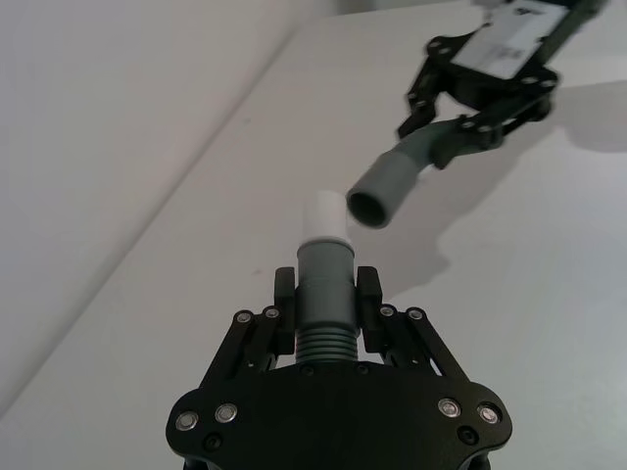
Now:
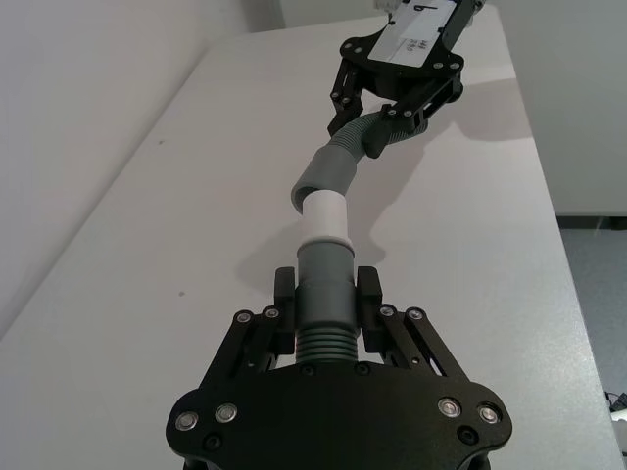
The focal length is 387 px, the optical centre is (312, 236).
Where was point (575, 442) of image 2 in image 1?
out of view
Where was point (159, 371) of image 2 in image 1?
hidden
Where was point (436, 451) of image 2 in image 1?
on the gripper
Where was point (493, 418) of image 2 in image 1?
on the gripper
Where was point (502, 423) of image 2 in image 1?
on the gripper
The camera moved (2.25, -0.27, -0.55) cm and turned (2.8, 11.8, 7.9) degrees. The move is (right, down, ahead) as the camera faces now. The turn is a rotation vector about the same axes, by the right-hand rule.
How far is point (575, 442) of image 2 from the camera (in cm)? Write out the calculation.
Match in image 1: out of view, so can't triangulate
Estimated depth ≈ 23.1 cm
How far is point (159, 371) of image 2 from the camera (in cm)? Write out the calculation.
Match in image 1: hidden, so can't triangulate
Estimated depth ≈ 28.0 cm
